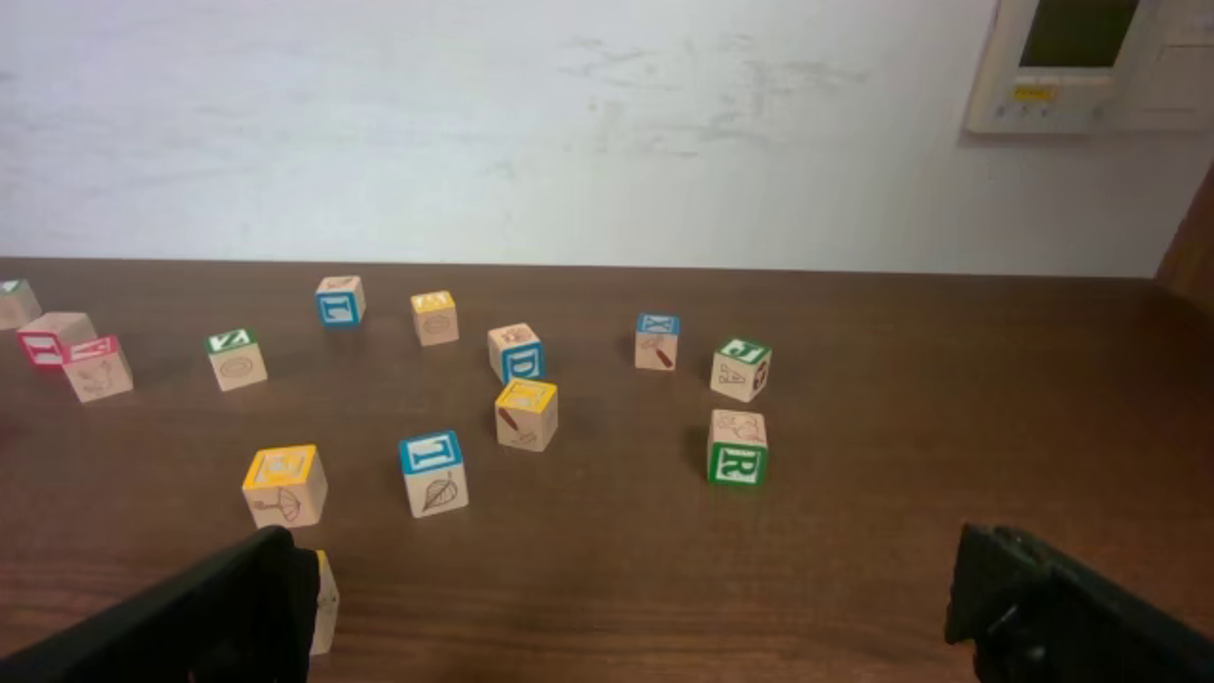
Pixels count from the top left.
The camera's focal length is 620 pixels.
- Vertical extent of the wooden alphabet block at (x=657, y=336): 4 centimetres
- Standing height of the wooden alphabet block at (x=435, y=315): 3 centimetres
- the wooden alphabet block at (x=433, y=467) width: 3 centimetres
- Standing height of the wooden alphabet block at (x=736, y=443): 3 centimetres
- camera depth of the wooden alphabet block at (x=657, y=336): 45 centimetres
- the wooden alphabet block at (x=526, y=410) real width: 4 centimetres
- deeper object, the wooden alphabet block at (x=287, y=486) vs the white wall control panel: the white wall control panel
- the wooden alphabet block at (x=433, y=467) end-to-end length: 4 centimetres
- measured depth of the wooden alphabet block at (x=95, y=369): 41 centimetres
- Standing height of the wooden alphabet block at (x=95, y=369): 3 centimetres
